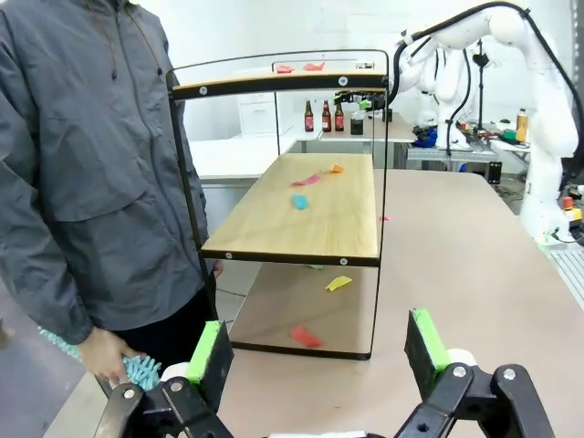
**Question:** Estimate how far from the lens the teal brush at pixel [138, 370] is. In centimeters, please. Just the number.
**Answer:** 55

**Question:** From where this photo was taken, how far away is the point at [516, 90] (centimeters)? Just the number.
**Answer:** 292

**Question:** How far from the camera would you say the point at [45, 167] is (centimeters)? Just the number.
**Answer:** 39

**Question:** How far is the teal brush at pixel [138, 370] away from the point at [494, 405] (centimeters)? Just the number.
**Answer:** 64

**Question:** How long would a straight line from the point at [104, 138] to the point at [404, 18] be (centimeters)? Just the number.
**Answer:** 324

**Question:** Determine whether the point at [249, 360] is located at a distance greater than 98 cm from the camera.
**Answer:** no

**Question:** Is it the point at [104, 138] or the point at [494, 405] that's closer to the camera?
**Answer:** point at [494, 405]

